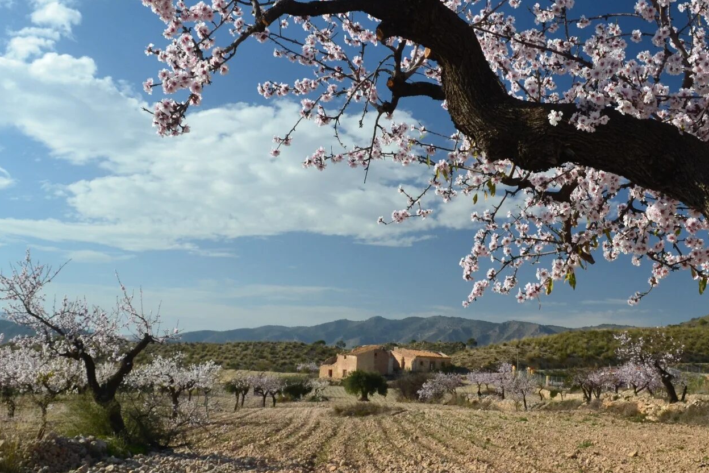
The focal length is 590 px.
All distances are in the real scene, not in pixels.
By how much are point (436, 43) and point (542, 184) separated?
2104 millimetres

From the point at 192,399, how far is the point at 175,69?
82.6 feet

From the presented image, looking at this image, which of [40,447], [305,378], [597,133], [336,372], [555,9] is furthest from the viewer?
[336,372]

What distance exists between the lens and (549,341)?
58.9 metres

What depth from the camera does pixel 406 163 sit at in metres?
6.17

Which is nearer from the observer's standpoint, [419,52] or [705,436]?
[419,52]

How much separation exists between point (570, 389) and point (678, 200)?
31.4 m

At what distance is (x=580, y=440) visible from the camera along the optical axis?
12409 millimetres

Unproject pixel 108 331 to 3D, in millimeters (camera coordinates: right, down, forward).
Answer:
(-6205, 2377, 15055)

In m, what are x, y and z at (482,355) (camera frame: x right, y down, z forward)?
(12.07, 11.08, 57.22)

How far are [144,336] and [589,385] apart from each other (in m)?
19.6

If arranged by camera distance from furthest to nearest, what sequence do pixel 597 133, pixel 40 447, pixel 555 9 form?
pixel 40 447, pixel 555 9, pixel 597 133

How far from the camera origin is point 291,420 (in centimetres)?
1928

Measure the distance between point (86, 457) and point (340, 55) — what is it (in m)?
7.89

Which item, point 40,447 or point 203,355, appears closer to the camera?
point 40,447

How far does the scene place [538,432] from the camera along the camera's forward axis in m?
14.1

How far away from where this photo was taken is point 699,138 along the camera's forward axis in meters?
4.04

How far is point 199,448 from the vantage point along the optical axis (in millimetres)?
12418

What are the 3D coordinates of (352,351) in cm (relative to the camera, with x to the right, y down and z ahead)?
(-22, 1057, 5595)

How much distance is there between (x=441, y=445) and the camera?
485 inches

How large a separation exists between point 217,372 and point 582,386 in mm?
18282

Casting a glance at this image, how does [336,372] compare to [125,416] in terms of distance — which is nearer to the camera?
[125,416]

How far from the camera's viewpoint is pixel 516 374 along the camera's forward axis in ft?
107
